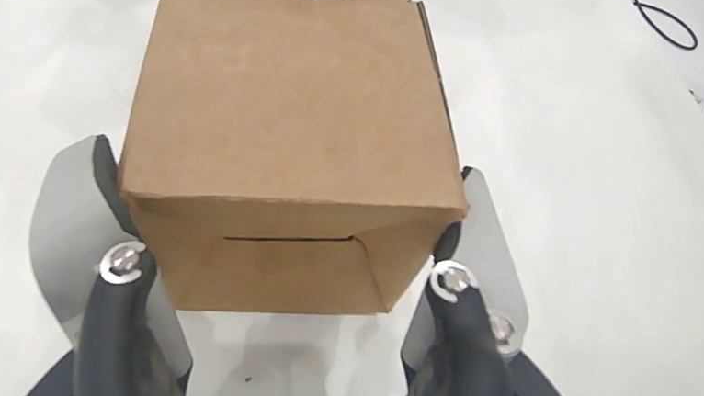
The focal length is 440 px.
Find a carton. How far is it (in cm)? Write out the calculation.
Pixel: (291, 109)
Edges: (128, 130), (454, 138)
Span in the image = √((454 - 128)² + (138 - 130)²) = 326 px
Actual span ≈ 7.9 cm
Distance = focal length · actual span / span in the image = 440 · 7.9 / 326 = 10.7 cm
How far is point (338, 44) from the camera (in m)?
0.122
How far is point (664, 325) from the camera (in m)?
0.178
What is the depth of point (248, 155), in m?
0.101
